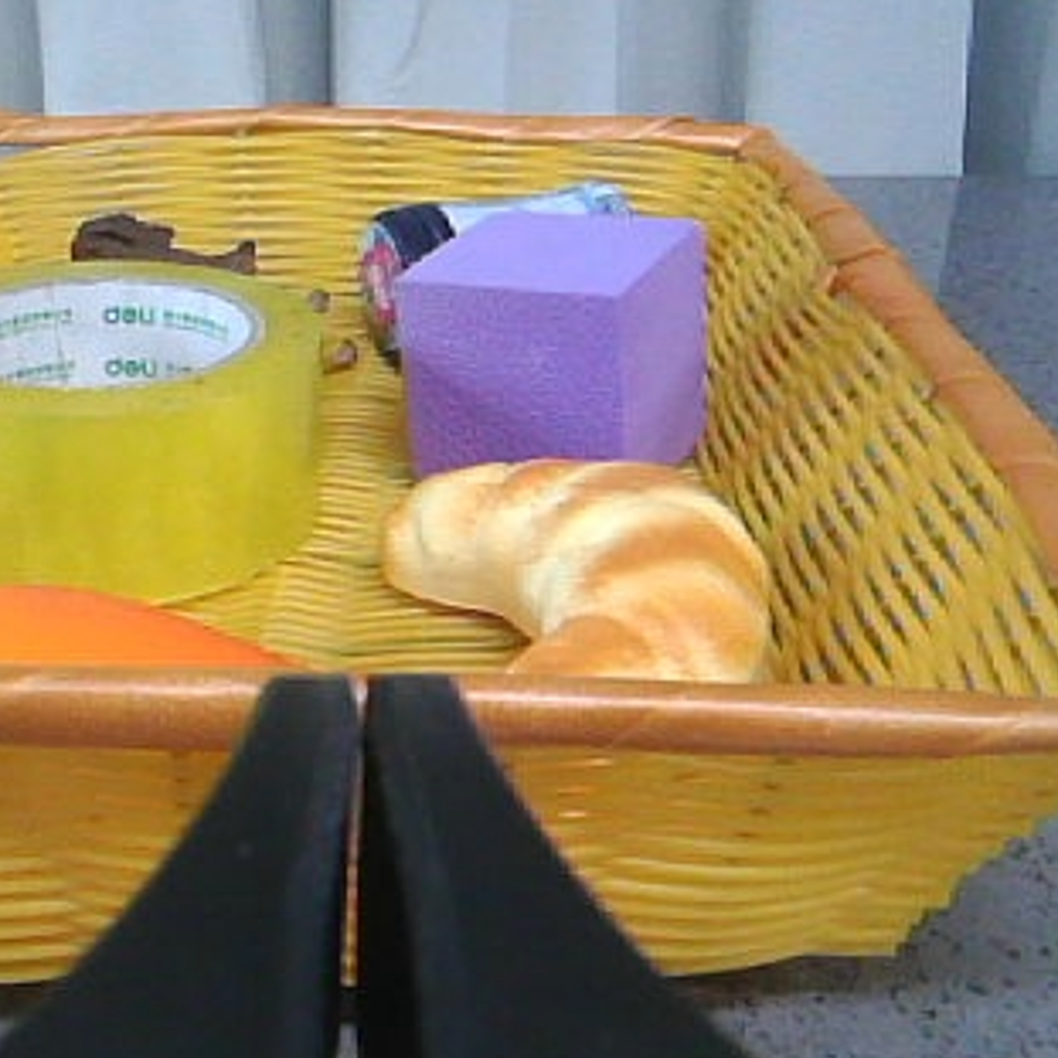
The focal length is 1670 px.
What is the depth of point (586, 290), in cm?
38.8
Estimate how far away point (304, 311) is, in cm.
41.5
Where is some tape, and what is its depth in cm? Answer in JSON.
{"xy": [90, 426], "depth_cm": 35.4}
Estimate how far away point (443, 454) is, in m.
0.42
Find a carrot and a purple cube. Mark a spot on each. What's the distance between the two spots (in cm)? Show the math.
Carrot: at (8, 624), depth ≈ 27.7 cm
Purple cube: at (552, 328), depth ≈ 39.4 cm
Difference in the image plane ≈ 11.7 cm
Depth difference = 39.4 - 27.7 = 11.7 cm
Distance = √(difference in the image plane² + depth difference²) = √(11.7² + 11.7²) = 16.5 cm
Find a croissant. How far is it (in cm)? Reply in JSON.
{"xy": [620, 566], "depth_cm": 30.9}
